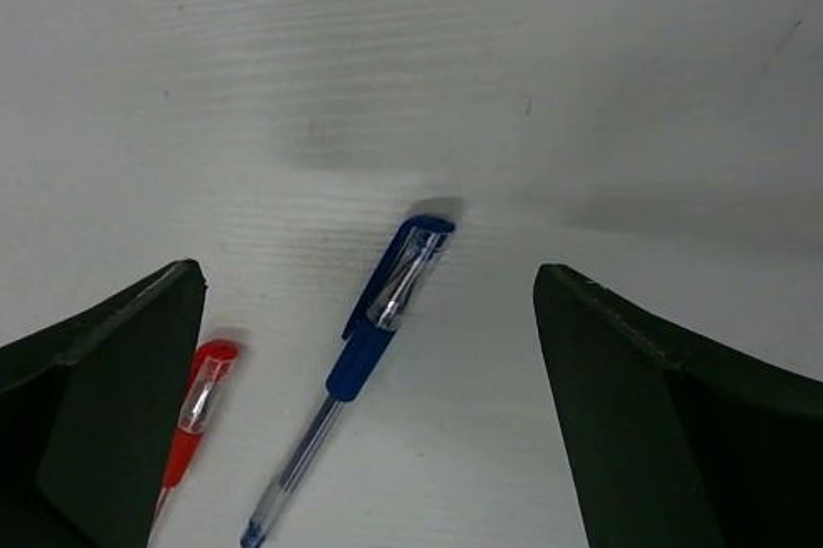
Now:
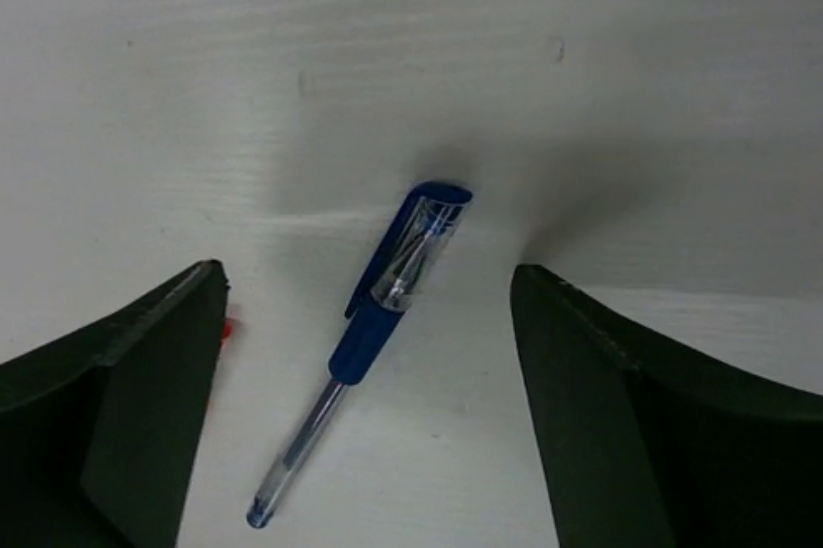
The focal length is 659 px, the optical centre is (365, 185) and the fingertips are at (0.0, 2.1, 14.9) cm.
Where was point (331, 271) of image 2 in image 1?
[331, 296]
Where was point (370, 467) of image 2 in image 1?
[361, 487]
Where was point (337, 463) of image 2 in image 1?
[330, 484]
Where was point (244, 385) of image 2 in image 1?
[245, 409]
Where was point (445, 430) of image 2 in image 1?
[432, 448]
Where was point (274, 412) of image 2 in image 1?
[271, 434]
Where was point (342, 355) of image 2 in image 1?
[338, 374]
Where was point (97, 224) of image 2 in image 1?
[119, 253]
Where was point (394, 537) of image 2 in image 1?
out of view
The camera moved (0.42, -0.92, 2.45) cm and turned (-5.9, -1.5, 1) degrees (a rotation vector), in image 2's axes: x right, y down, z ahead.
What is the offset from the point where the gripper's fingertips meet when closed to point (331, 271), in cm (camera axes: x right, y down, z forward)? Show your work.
Match in image 1: (331, 296)
Lens distortion: small
Without the rotation = (331, 296) rotated by (5.9, 1.5, -1) degrees = (350, 228)
Shift in y = 228 - 271 = -43 px
Pixels from centre = 228 - 185 = 43 px
Depth = (focal length × move down - pixels from centre × move ahead) / shift = (659 × (-0.92) - 43 × 2.45) / (-43) = (-606.28 - 105.35) / (-43) = -711.63 / (-43) = 16.5 cm
Right of the camera = (x - centre x) × depth / focal length = (331 - 365) × 16.5 / 659 = -0.9 cm
Down from the camera = (y - centre y) × depth / focal length = (271 - 185) × 16.5 / 659 = 2.2 cm
From the fingertips = (right, down, depth) - fingertips = (-0.9, 2.2, 16.5) - (0.0, 2.1, 14.9) = (-0.9, 0.1, 1.6) cm
Between the fingers? maybe
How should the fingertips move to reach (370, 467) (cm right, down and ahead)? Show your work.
Match in image 1: (361, 487)
Lens distortion: small
Without the rotation = (361, 487) rotated by (5.9, 1.5, -1) degrees = (383, 408)
Shift in y = 408 - 467 = -59 px
Pixels from centre = 408 - 185 = 223 px
Depth = (focal length × move down - pixels from centre × move ahead) / shift = (659 × (-0.92) - 223 × 2.45) / (-59) = (-606.28 - 546.35) / (-59) = -1152.63 / (-59) = 19.5 cm
Right of the camera = (x - centre x) × depth / focal length = (370 - 365) × 19.5 / 659 = 0.1 cm
Down from the camera = (y - centre y) × depth / focal length = (467 - 185) × 19.5 / 659 = 8.3 cm
From the fingertips = (right, down, depth) - fingertips = (0.1, 8.3, 19.5) - (0.0, 2.1, 14.9) = (0.1, 6.2, 4.6) cm
Between the fingers? no
